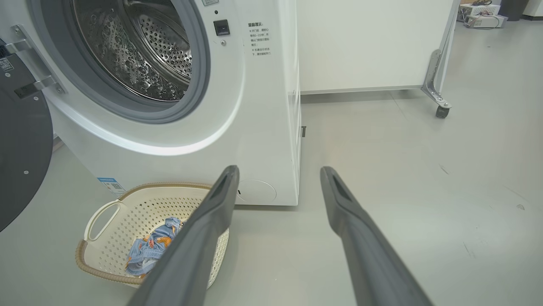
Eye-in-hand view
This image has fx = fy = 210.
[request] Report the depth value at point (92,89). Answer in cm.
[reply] 40.7 centimeters.
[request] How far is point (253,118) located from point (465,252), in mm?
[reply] 527 millimeters.
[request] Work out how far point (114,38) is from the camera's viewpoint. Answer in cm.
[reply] 56.9 centimeters.
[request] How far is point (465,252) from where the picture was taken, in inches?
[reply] 16.9 inches.
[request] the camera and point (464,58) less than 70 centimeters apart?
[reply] No.
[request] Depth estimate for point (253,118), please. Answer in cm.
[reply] 38.4 centimeters.
